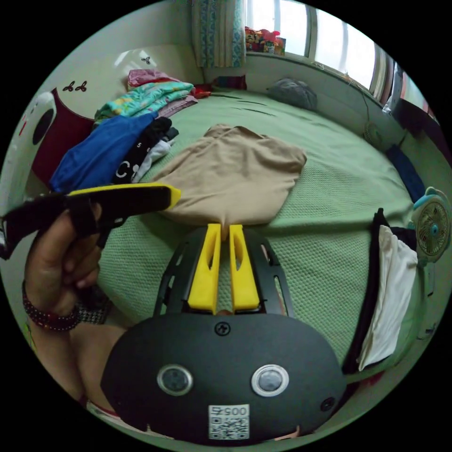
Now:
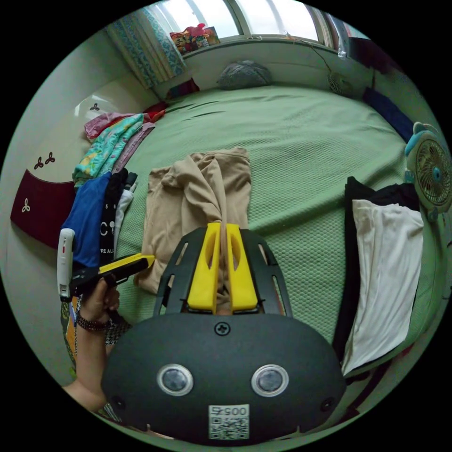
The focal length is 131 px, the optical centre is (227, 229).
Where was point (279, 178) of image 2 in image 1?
[327, 190]
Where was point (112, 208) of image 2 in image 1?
[145, 150]
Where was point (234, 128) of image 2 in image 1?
[287, 134]
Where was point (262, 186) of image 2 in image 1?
[315, 191]
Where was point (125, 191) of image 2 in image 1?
[162, 142]
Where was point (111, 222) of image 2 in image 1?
[136, 166]
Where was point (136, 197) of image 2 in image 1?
[171, 154]
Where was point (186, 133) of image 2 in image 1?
[237, 119]
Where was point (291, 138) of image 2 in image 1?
[335, 163]
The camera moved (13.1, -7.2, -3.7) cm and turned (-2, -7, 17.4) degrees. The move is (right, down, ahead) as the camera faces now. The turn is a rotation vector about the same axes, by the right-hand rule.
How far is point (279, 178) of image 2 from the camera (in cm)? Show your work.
Match in image 1: (327, 190)
Lens distortion: too large to triangulate
Depth by eye ≈ 28.0 cm
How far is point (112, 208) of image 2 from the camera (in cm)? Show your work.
Match in image 1: (145, 150)
Lens distortion: too large to triangulate
Depth by eye ≈ 30.9 cm
